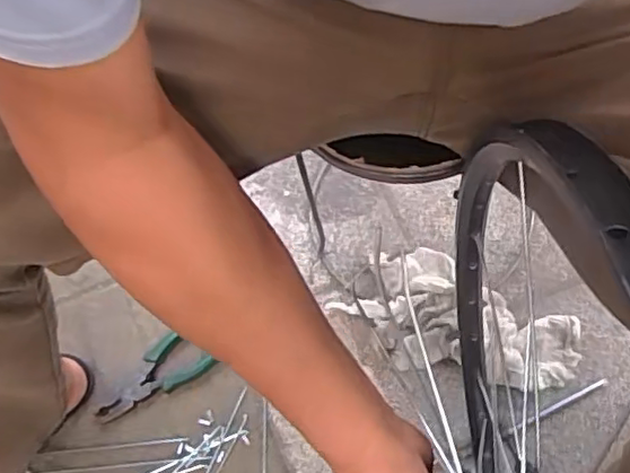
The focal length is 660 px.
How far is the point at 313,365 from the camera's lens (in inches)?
15.03

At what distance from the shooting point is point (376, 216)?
86.4 centimetres

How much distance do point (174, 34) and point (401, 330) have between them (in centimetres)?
46.4

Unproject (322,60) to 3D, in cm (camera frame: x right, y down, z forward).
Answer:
(0.8, -10.0, 41.9)

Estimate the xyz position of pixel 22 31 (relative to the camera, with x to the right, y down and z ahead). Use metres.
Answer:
(-0.109, -0.074, 0.284)

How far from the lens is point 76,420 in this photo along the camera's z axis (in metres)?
0.784

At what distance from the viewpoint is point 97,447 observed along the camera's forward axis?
0.772 metres

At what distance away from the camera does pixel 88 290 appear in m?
0.866

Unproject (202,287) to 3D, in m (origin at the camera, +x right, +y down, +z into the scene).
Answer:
(-0.059, 0.031, 0.368)

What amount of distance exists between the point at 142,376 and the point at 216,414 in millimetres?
98

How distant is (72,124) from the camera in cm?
33.0

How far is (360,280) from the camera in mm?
828

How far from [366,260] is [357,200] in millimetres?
88

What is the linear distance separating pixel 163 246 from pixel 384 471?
182 millimetres

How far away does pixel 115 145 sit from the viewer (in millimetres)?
343

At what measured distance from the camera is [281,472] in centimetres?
74.3

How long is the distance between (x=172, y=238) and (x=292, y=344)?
0.288 ft
